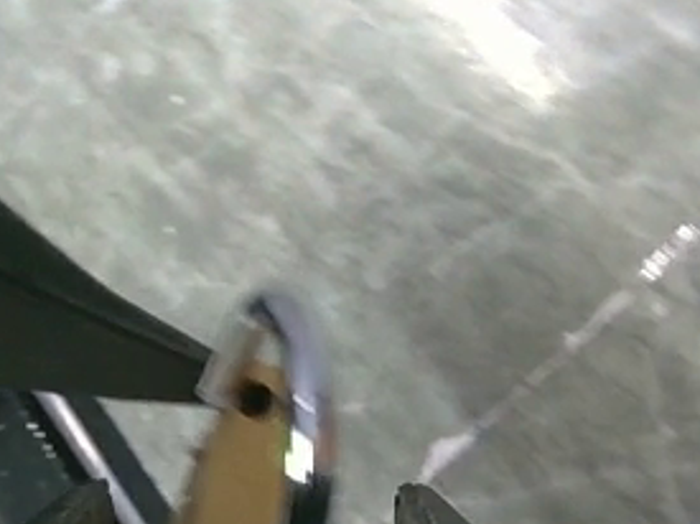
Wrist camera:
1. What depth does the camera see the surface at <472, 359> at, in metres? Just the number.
0.286
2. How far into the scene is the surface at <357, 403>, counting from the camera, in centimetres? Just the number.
31.2
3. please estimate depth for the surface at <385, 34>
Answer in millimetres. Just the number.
290
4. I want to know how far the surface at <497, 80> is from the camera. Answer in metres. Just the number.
0.272
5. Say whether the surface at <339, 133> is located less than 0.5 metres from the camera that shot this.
yes
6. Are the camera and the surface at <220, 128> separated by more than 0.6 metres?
no
